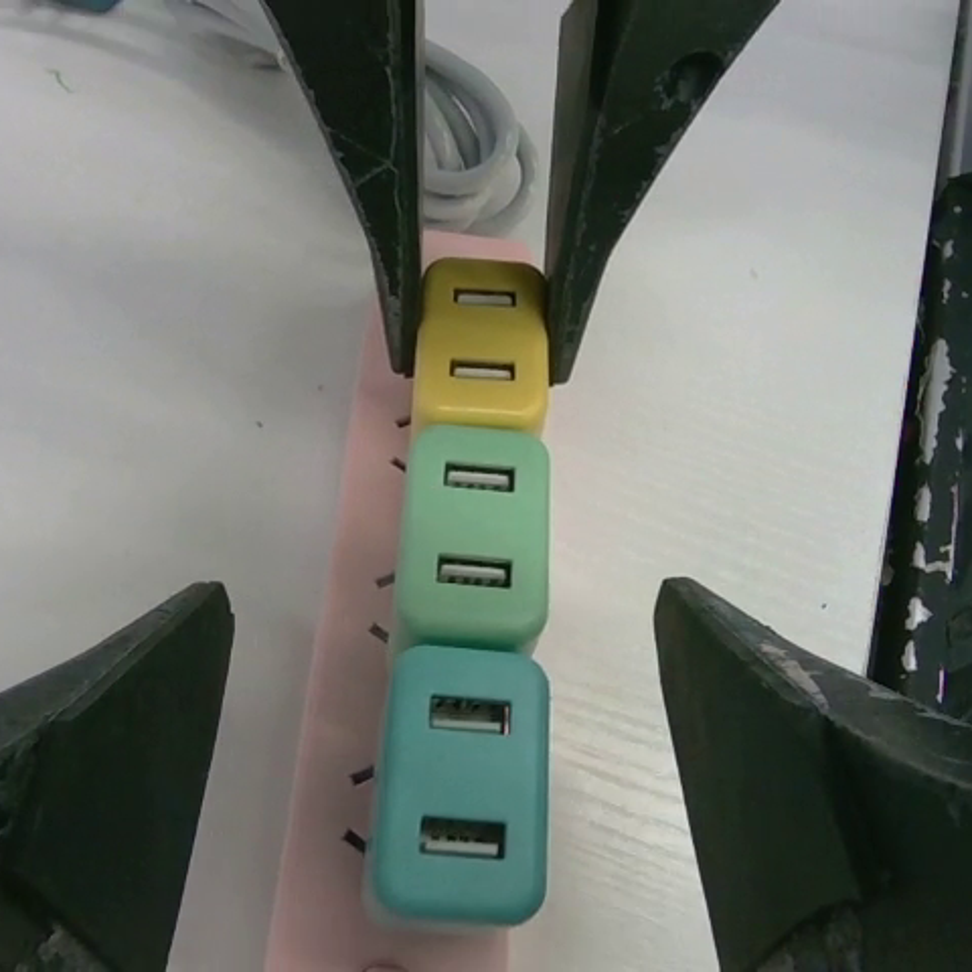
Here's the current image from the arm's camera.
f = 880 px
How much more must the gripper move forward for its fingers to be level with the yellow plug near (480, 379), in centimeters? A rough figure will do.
Roughly 4 cm
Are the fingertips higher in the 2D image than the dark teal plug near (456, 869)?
Yes
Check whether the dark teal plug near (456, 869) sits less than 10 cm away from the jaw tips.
Yes
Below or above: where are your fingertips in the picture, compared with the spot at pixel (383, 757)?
Above
